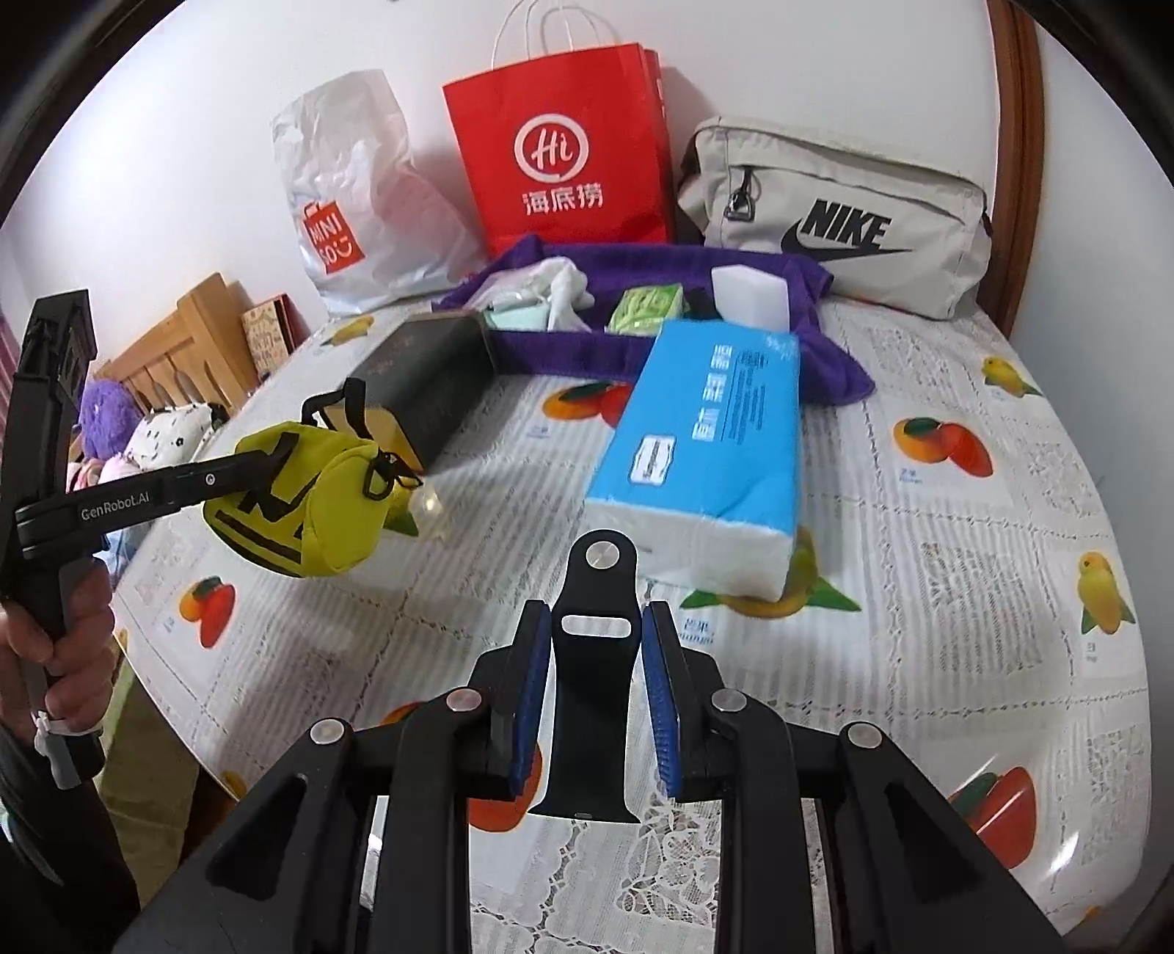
1. Could you tell me the width of the blue tissue pack? [millimeters] Roughly is fine.
83mm
2. Estimate the camera's range to the yellow-black pouch. [millimeters] Roughly is fine.
159mm
3. If you measured straight from the white sponge block at pixel 748,296 to the yellow-black pouch at pixel 315,521 with a ruler, what would you get? [millimeters] Roughly is fine.
301mm
